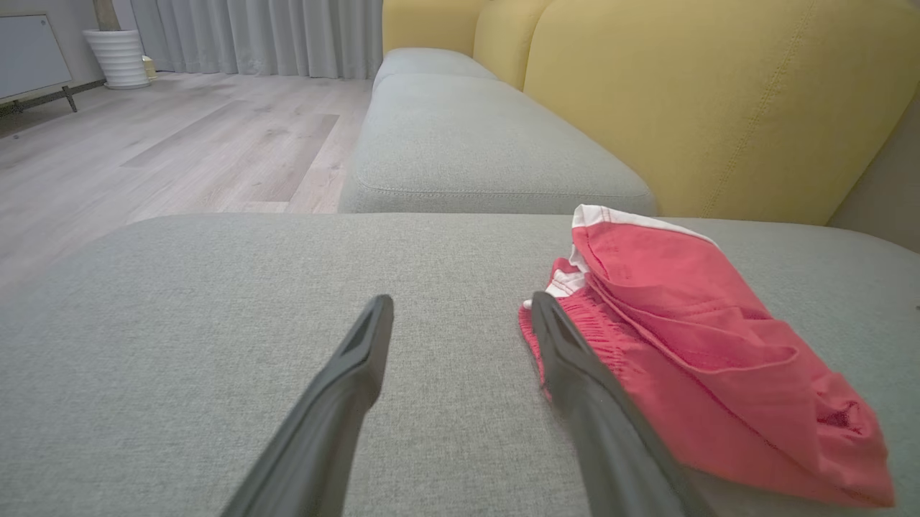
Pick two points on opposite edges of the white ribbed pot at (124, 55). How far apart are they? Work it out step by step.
Real size: about 28.7 cm
Edges: (99, 62), (141, 52)
Size in pixels = sqrt((141 - 99)^2 + (62 - 52)^2) = 43 px
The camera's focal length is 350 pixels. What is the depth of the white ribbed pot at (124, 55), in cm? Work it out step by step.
Depth = focal length * real size / size in pixels = 350 * 28.7 / 43 = 233.6 cm
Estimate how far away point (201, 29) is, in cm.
291.7
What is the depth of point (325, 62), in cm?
319.0
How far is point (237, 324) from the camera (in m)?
0.235
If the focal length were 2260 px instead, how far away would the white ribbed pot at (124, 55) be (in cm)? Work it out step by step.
Depth = focal length * real size / size in pixels = 2260 * 28.7 / 43 = 1508.4 cm
